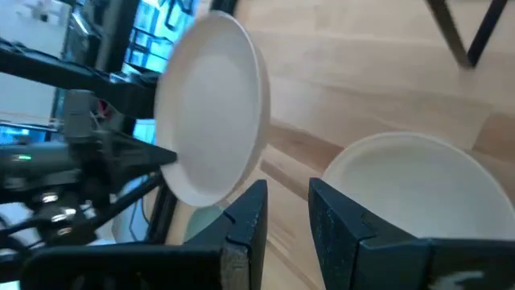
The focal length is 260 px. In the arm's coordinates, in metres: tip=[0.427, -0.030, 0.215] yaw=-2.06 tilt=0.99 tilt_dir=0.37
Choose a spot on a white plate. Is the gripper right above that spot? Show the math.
White plate: at (212, 109)
Spot straight below the gripper: (441, 198)
Gap right in the picture ≈ -0.161 m
Gap up in the picture ≈ 0.093 m
Picture right, in the arm's axes = (cos(yaw), sin(yaw)) = (cos(-2.06), sin(-2.06)) = (-0.470, -0.883)
Picture up, in the arm's axes = (-sin(yaw), cos(yaw)) = (0.883, -0.470)
Move = gap right × picture right + gap up × picture up = -0.161 × (-0.470, -0.883) + 0.093 × (0.883, -0.470) = (0.158, 0.098) m
Goal = tip + move = (0.427, -0.030) + (0.158, 0.098) = (0.585, 0.068) m
Length of the move = √(0.158² + 0.098²) = 0.186 m
Lined up (within 0.02 m)? 0.186 ≥ 0.02, so no
